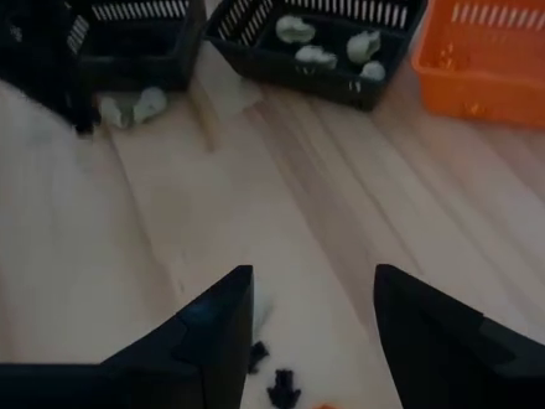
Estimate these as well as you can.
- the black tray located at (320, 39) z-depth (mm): 360
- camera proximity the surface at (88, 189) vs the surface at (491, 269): surface at (491, 269)
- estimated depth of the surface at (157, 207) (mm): 324
